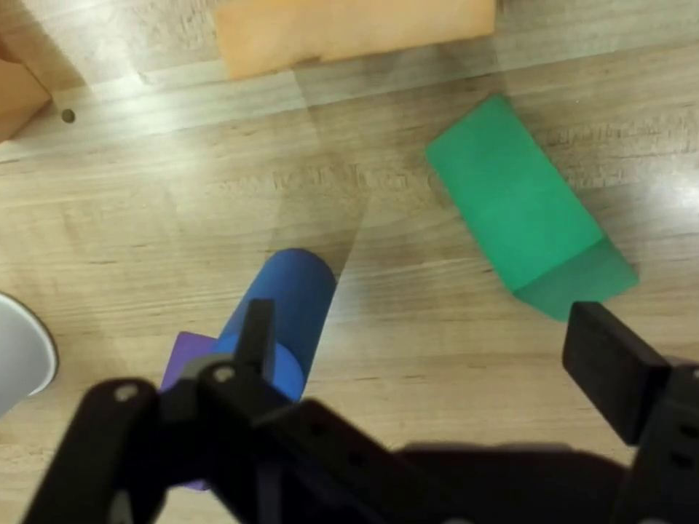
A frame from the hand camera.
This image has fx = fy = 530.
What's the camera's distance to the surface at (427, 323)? 26.8 cm
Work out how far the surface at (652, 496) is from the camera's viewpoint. 7.5 cm
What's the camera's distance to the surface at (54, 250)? 28.0 cm
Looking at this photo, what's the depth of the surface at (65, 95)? 24.2 cm
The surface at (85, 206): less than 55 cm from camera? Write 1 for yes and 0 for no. 1
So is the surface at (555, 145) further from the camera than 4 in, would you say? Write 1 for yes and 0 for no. 1
